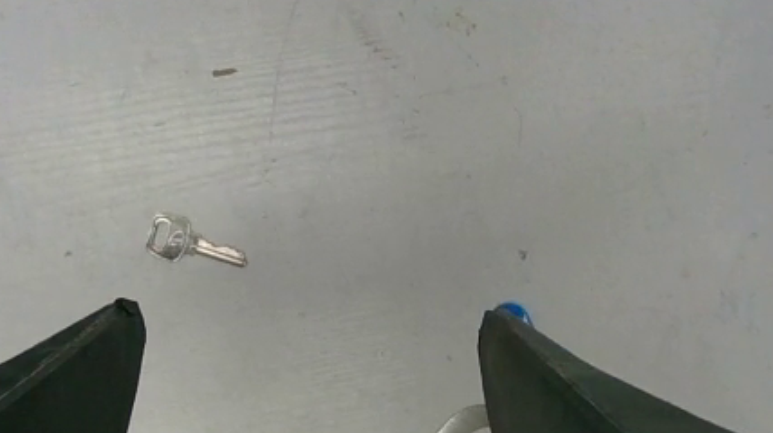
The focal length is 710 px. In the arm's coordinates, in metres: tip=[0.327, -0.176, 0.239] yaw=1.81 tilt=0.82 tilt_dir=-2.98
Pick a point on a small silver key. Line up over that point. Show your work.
Small silver key: at (176, 240)
Going straight down, the gripper lands at: (291, 244)
Offset right in the image ≈ -0.061 m
Offset up in the image ≈ 0.003 m
Image right, in the arm's axes = (cos(yaw), sin(yaw)) = (cos(1.81), sin(1.81)) = (-0.237, 0.972)
Image up, in the arm's axes = (-sin(yaw), cos(yaw)) = (-0.972, -0.237)
Move = offset right * image right + offset up * image up = -0.061 * (-0.237, 0.972) + 0.003 * (-0.972, -0.237) = (0.012, -0.060) m
Target = tip + move = (0.327, -0.176) + (0.012, -0.060) = (0.339, -0.236) m
Distance to move = sqrt(0.012^2 + (-0.060)^2) = 0.061 m
Lined up before moving (within 0.02 m)? 0.061 >= 0.02, so no
